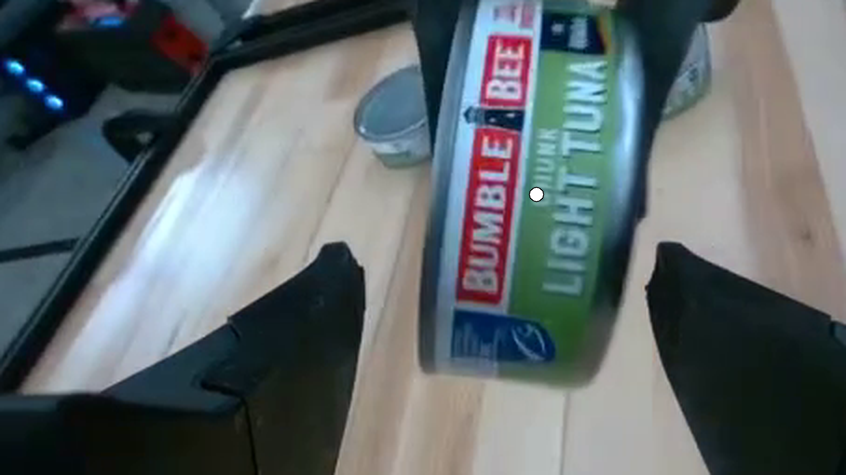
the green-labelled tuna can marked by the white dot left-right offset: Right 0.2 in.
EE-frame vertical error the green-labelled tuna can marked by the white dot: Up 0.6 in.
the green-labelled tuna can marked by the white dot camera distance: 4.2 in.
